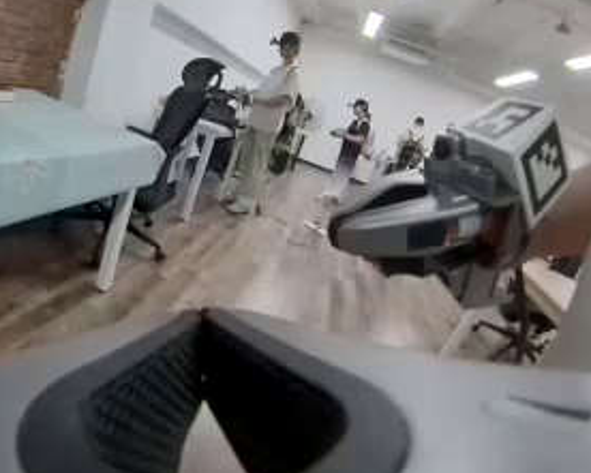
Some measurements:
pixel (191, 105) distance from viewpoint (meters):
1.4
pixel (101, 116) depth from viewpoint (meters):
1.5
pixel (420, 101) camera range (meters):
5.8
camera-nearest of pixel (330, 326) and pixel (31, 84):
pixel (31, 84)
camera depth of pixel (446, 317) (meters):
2.8
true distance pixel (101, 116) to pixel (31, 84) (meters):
0.5
